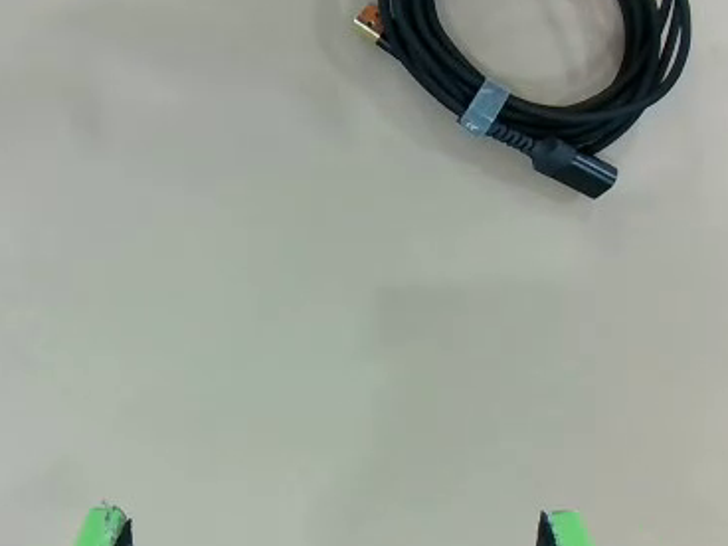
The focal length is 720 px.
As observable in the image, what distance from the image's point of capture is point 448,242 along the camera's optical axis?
0.290 metres

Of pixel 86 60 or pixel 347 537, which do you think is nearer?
pixel 86 60

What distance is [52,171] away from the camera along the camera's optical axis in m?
0.275

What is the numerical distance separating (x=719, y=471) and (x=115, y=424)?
0.925 ft

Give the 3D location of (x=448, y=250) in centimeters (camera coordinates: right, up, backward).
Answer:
(3.4, 0.9, -29.0)

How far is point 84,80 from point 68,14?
3.0cm

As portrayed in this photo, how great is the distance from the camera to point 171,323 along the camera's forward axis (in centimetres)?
28.4

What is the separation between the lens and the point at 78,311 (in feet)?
0.921

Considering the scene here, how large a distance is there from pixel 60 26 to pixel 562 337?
24.9 centimetres

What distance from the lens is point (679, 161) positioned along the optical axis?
29.4 cm

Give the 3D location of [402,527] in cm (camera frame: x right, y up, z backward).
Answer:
(1.8, -11.1, -30.0)

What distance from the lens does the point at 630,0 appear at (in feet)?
0.912

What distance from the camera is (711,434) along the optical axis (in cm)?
30.8

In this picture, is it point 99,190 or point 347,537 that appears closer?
point 99,190

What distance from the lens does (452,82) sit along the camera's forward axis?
0.884 feet

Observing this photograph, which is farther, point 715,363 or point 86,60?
point 715,363

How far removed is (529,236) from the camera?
0.292 meters

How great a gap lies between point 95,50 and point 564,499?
28.1cm

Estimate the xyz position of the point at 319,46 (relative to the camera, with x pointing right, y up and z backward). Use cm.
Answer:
(-1.7, 9.1, -27.8)

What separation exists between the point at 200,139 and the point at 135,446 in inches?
5.18

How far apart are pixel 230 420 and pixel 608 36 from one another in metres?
0.230
